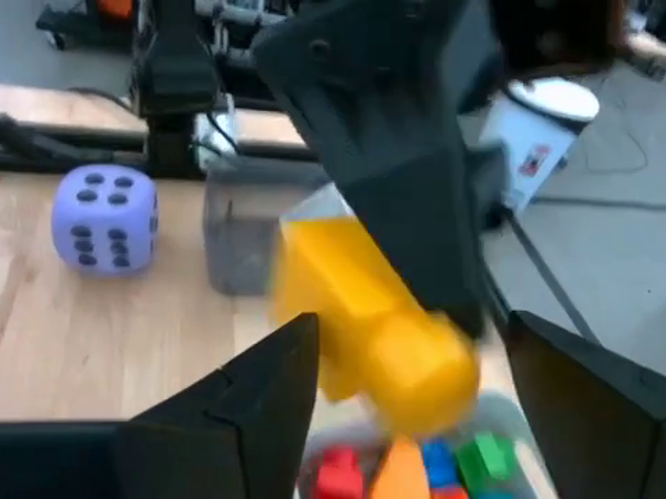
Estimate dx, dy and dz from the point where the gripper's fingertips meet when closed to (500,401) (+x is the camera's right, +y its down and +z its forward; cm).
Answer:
(12.0, 10.7, 25.4)

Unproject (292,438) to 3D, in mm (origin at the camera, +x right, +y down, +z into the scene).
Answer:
(-7, 34, 82)

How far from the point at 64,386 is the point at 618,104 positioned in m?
4.719

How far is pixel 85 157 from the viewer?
21.92 inches

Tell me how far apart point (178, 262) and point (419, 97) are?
0.431 meters

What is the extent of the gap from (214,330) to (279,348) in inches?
15.04

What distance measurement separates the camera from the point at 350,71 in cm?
11.0

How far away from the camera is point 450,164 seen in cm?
10.3

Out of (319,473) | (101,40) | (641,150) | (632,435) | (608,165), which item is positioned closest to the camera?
(632,435)

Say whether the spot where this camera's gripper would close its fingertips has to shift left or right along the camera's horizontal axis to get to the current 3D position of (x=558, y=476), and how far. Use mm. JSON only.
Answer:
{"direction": "right", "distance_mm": 22}

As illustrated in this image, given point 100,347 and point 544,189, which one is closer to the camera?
point 100,347

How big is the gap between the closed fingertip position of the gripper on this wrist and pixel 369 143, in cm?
4.6

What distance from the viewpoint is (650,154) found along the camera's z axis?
10.765 feet

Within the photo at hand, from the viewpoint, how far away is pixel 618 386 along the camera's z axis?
6.3 cm

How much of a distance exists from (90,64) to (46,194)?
2095 millimetres

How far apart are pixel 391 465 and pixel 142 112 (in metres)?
0.446

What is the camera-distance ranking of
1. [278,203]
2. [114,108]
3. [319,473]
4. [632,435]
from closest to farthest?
[632,435], [319,473], [278,203], [114,108]

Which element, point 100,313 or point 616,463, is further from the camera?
point 100,313

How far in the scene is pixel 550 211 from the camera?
236.8 cm

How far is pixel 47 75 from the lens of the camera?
2115mm

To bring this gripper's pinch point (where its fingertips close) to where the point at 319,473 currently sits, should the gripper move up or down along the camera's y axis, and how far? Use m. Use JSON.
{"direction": "down", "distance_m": 0.137}

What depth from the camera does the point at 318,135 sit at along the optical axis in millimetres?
111

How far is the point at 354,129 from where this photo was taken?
0.358 ft

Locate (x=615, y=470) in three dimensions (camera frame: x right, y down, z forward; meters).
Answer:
(0.042, 0.033, 0.063)

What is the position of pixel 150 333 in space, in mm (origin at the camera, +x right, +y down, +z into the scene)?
(-168, 78, 429)

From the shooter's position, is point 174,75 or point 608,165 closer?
point 174,75
